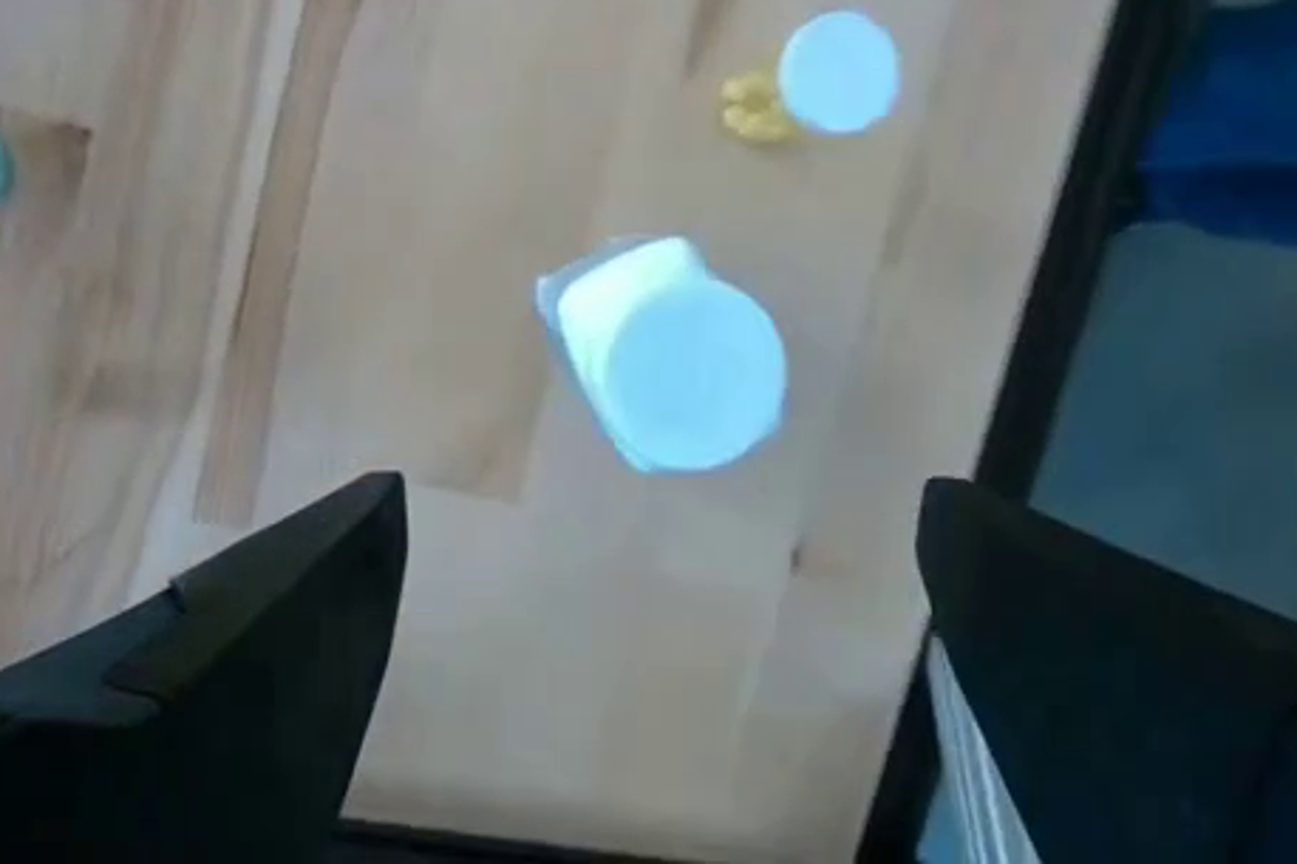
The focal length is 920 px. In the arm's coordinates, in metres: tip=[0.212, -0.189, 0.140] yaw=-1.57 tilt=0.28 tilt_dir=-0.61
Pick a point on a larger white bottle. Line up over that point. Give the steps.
Larger white bottle: at (661, 355)
Where the gripper would land: (547, 363)
Offset right in the picture ~ 0.012 m
Offset up in the picture ~ 0.012 m
Picture right, in the arm's axes = (cos(yaw), sin(yaw)) = (cos(-1.57), sin(-1.57)) = (0.001, -1.000)
Picture up, in the arm's axes = (-sin(yaw), cos(yaw)) = (1.000, 0.001)
Move = offset right * picture right + offset up * picture up = 0.012 * (0.001, -1.000) + 0.012 * (1.000, 0.001) = (0.012, -0.012) m
Goal = tip + move = (0.212, -0.189) + (0.012, -0.012) = (0.224, -0.201) m
Distance to move = sqrt(0.012**2 + (-0.012)**2) = 0.017 m
Already lined up (within 0.02 m)? 0.017 < 0.02, so yes
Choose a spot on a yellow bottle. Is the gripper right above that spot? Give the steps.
Yellow bottle: at (814, 83)
Where the gripper would land: (547, 363)
Offset right in the picture ~ 0.051 m
Offset up in the picture ~ 0.067 m
Picture right, in the arm's axes = (cos(yaw), sin(yaw)) = (cos(-1.57), sin(-1.57)) = (0.001, -1.000)
Picture up, in the arm's axes = (-sin(yaw), cos(yaw)) = (1.000, 0.001)
Move = offset right * picture right + offset up * picture up = 0.051 * (0.001, -1.000) + 0.067 * (1.000, 0.001) = (0.067, -0.051) m
Goal = tip + move = (0.212, -0.189) + (0.067, -0.051) = (0.279, -0.240) m
Distance to move = sqrt(0.067**2 + (-0.051)**2) = 0.084 m
Lined up (within 0.02 m)? 0.084 >= 0.02, so no
